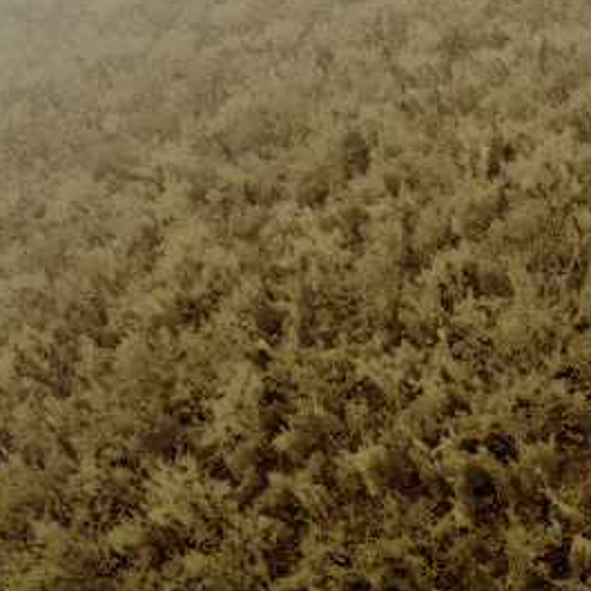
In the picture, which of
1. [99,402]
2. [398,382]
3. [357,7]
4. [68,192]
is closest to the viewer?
[398,382]

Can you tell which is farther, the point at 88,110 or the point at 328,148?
the point at 88,110

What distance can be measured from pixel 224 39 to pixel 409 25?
3.16m

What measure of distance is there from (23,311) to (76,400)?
58.4 inches

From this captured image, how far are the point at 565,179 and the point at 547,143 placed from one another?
29cm

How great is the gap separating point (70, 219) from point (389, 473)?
4.93 meters

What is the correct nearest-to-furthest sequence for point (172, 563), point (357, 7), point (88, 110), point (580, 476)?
point (580, 476), point (172, 563), point (357, 7), point (88, 110)

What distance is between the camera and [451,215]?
5434 mm

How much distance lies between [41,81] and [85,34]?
4.34ft

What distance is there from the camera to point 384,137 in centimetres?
678

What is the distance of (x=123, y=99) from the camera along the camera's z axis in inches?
386

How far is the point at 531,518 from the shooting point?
378cm

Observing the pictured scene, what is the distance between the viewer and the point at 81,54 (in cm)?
1135

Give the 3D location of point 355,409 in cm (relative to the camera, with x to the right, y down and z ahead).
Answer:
(43, 77, 473)

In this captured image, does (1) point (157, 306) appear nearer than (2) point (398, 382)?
No

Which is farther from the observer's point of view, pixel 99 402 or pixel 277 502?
pixel 99 402

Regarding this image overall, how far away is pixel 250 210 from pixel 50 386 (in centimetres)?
237

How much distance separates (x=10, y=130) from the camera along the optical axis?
415 inches

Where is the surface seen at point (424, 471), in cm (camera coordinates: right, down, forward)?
(76, 101, 398)

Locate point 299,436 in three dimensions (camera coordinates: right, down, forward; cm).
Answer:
(5, 94, 473)

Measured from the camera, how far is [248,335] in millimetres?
5902

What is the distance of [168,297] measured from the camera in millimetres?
6124

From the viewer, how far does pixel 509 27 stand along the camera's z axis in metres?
7.28
